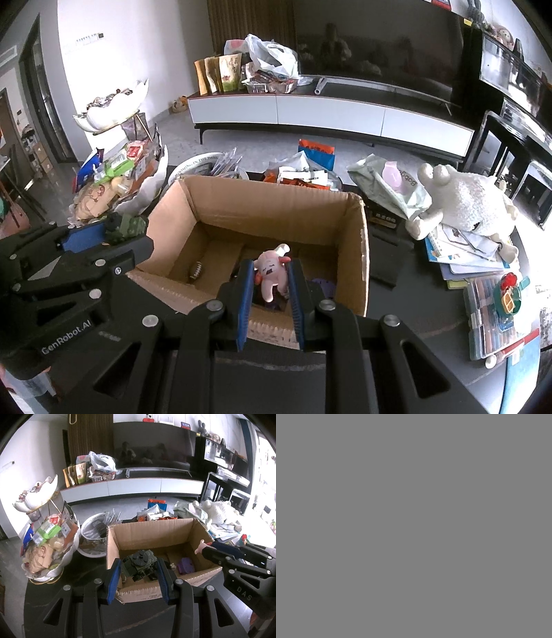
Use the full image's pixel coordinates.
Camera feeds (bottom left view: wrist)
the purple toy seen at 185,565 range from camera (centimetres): 28.0
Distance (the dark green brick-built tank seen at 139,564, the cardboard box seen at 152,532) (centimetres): 16.1
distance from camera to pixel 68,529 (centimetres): 26.6
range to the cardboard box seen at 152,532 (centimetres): 25.4
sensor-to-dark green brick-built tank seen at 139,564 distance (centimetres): 9.9
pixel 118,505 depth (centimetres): 139.1
